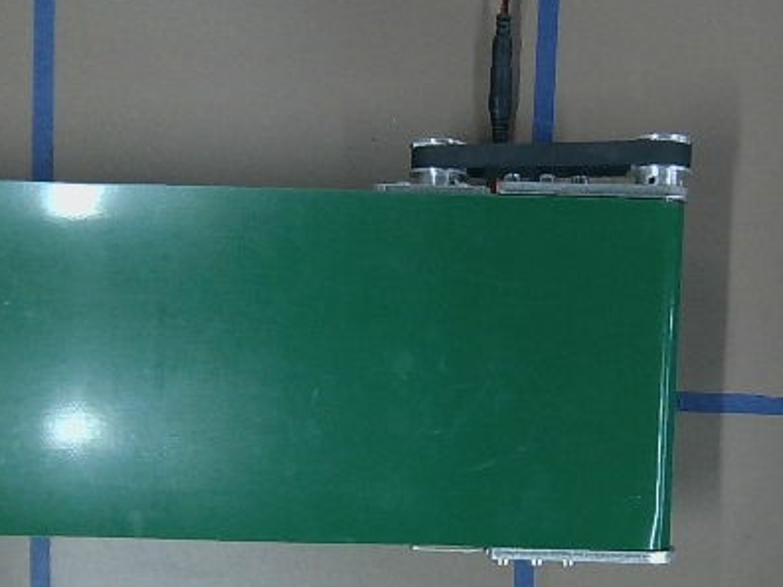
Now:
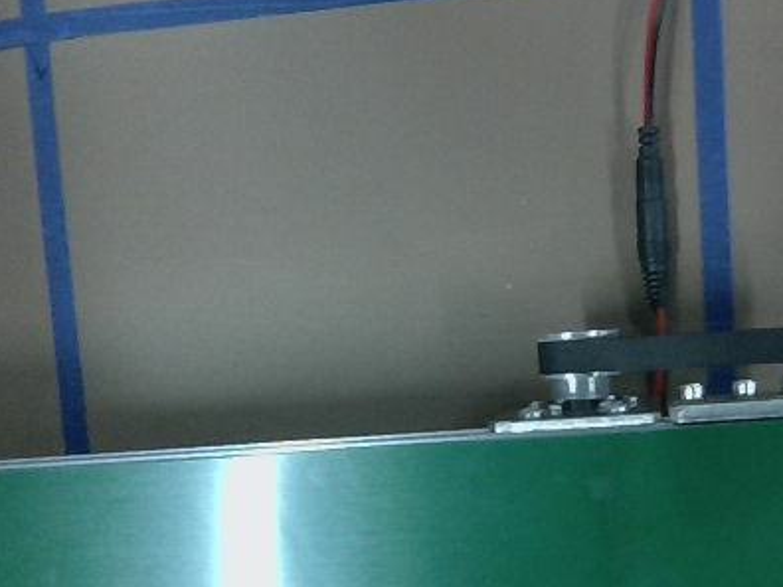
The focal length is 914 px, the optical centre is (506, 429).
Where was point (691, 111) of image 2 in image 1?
[534, 10]
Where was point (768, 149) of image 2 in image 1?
[584, 44]
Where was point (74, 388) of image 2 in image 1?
[45, 155]
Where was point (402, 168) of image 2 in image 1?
[324, 21]
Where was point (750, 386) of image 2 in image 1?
[551, 177]
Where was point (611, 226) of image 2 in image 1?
[472, 84]
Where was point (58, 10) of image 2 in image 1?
out of view
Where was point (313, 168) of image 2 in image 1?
[256, 11]
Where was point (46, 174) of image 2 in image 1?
out of view
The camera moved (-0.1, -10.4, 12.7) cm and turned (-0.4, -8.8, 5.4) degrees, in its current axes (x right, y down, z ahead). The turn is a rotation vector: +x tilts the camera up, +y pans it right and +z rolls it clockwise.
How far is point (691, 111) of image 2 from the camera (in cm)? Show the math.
Match in image 1: (534, 10)
Lens distortion: small
With the camera's turn undone = (534, 10) rotated by (0.4, 8.8, -5.4) degrees = (635, -11)
Disparity in y = -11 - 111 = -122 px
Pixels from centre = -11 - 429 = -440 px
Depth = (focal length · move down - pixels from centre · move ahead) / disparity = (914 · (-10.4) - (-440) · 12.7) / (-122) = (-9505.6 - (-5588)) / (-122) = -3917.6 / (-122) = 32.1 cm
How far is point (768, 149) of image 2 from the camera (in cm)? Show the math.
Match in image 1: (584, 44)
Lens distortion: small
With the camera's turn undone = (584, 44) rotated by (0.4, 8.8, -5.4) degrees = (690, 15)
Disparity in y = 15 - 149 = -134 px
Pixels from centre = 15 - 429 = -414 px
Depth = (focal length · move down - pixels from centre · move ahead) / disparity = (914 · (-10.4) - (-414) · 12.7) / (-134) = (-9505.6 - (-5257.8)) / (-134) = -4247.8 / (-134) = 31.7 cm
